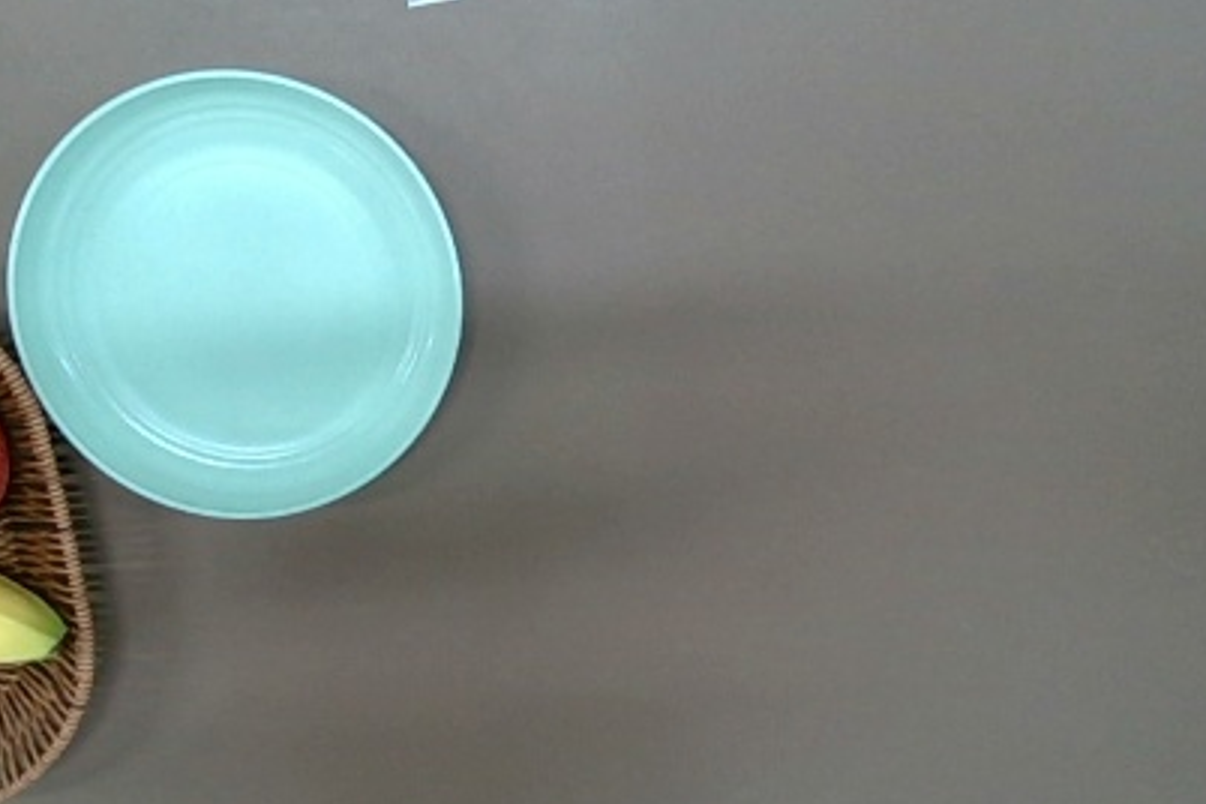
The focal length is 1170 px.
Does the mint-green plate at 235,292 come in narrower than 90 mm?
A) Yes B) No
-> B
Centring the mint-green plate at 235,292 horizontally in the frame: does it need to travel right or left?
A) right B) left
-> A
